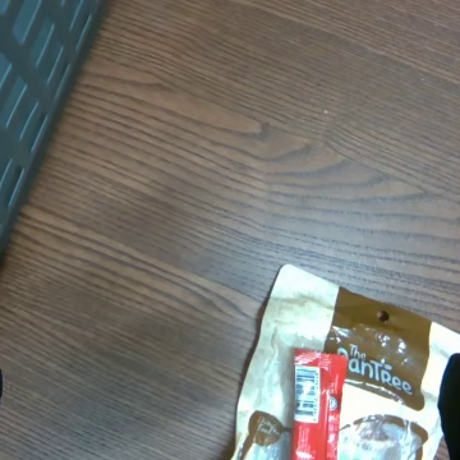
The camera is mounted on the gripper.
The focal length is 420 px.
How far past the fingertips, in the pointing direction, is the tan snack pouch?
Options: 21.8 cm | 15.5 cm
15.5 cm
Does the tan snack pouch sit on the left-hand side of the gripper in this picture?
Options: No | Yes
No
